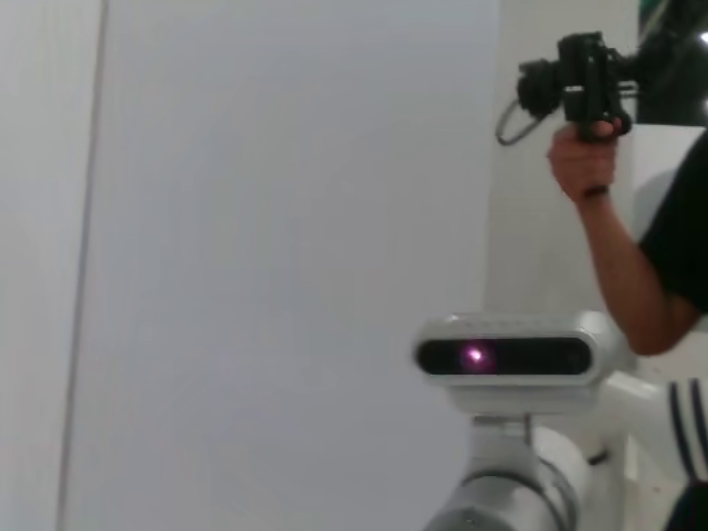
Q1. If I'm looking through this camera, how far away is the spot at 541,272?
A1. ~1603 millimetres

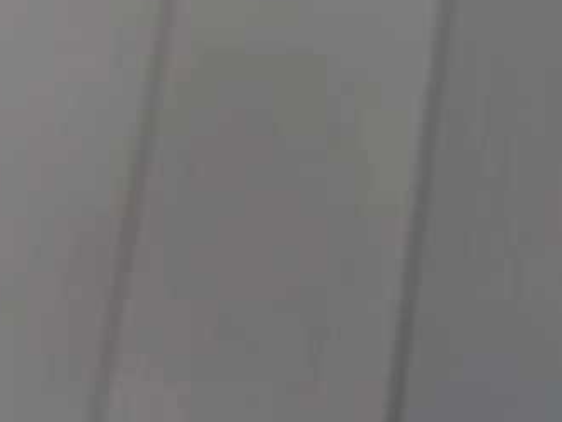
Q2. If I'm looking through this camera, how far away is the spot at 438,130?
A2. ~925 millimetres

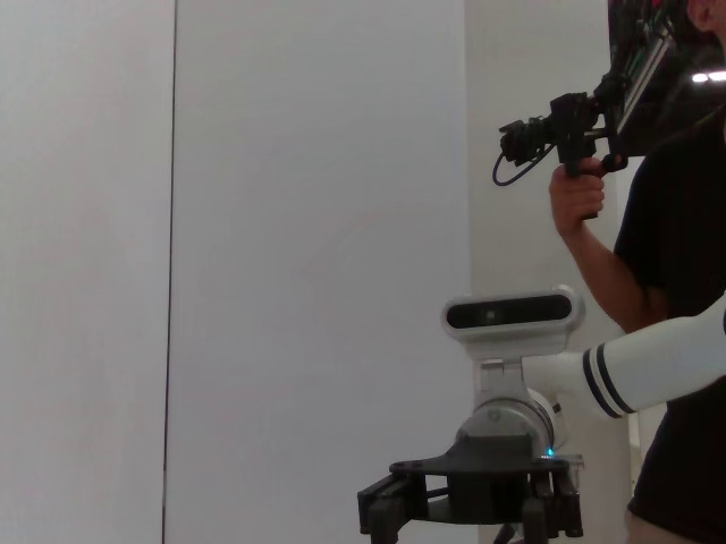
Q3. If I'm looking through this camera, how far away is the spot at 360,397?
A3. ~835 millimetres

